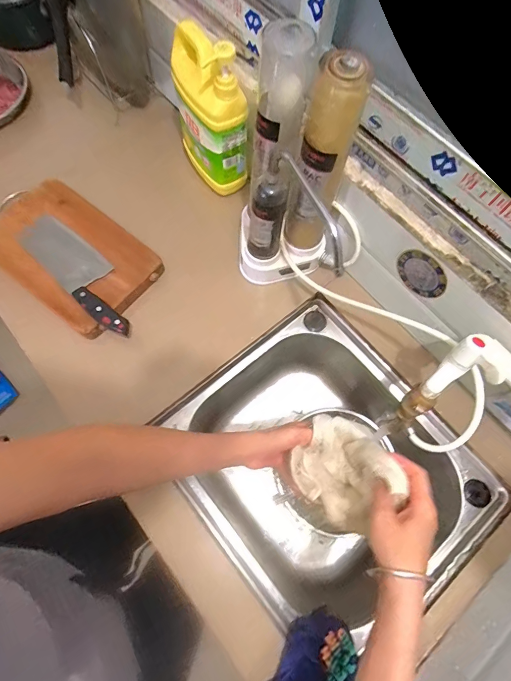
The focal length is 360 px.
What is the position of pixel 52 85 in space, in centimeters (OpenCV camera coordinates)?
(-39.7, -49.9, 70.3)

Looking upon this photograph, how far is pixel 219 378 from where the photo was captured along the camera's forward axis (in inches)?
23.09

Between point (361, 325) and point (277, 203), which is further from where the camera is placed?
point (361, 325)

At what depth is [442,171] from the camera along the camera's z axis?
0.436 metres

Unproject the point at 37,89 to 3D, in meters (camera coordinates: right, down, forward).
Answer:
(-0.459, -0.529, 0.755)

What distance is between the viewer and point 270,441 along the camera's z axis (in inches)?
19.52

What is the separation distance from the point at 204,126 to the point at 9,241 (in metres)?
0.360

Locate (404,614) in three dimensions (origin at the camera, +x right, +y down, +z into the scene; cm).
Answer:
(13.5, 24.8, 32.5)

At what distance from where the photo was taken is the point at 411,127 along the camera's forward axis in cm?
43.6

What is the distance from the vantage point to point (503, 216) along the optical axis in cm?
41.4

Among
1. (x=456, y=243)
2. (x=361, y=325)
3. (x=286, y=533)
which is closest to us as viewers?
(x=456, y=243)

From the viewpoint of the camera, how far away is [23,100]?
0.712 m

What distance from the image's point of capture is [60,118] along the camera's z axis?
2.495 ft

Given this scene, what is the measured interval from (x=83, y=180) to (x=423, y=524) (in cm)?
99.0

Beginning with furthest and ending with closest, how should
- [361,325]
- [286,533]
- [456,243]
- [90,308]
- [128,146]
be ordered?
[128,146] → [286,533] → [361,325] → [90,308] → [456,243]

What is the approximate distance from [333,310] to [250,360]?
16.5cm

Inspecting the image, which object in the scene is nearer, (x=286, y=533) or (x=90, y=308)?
(x=90, y=308)

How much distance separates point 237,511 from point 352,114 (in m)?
0.596

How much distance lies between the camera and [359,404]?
0.740m

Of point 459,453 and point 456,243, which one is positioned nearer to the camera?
point 456,243

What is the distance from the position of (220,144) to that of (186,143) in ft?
0.380

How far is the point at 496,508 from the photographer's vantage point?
0.529 metres

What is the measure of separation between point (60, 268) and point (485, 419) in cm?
72.9
